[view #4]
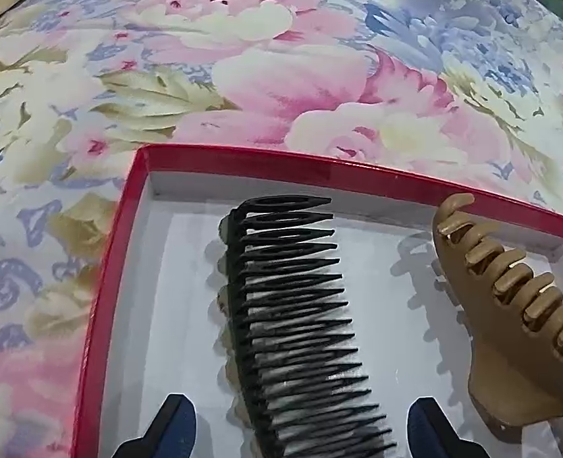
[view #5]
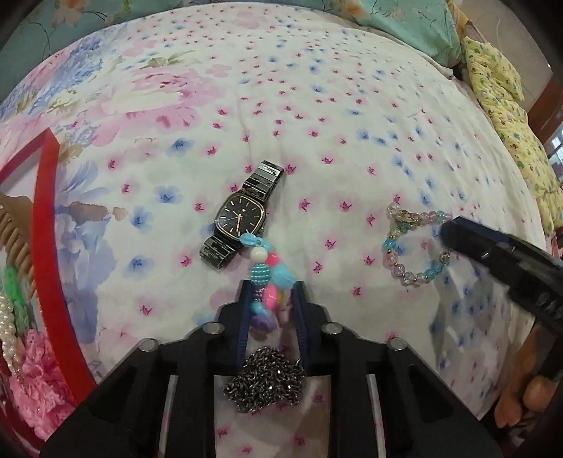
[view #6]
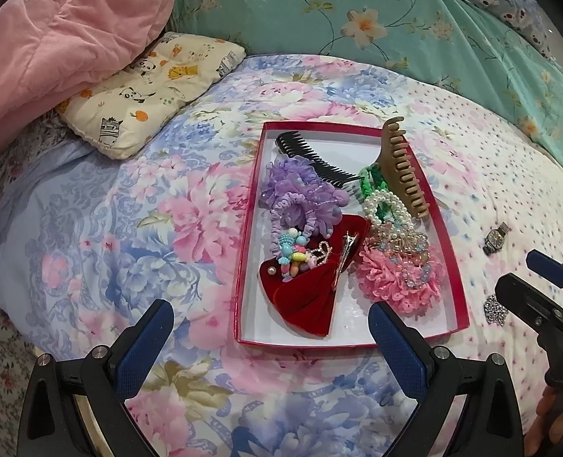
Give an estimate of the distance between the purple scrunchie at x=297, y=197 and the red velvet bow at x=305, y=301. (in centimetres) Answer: 8.9 centimeters.
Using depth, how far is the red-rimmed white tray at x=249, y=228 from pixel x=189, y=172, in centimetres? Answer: 13.9 centimeters.
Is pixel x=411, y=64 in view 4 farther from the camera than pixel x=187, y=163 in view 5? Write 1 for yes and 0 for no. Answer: 1
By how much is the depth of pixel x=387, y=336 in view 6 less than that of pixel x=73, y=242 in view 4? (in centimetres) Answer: 5.5 centimeters.
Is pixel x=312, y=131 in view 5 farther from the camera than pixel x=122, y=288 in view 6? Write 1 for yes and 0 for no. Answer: 0
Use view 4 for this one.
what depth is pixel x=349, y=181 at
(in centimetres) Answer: 15.7 centimeters.
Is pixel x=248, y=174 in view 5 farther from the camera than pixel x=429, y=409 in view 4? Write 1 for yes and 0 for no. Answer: 1
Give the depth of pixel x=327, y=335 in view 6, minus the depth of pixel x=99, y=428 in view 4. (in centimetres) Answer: 8.1 centimeters.
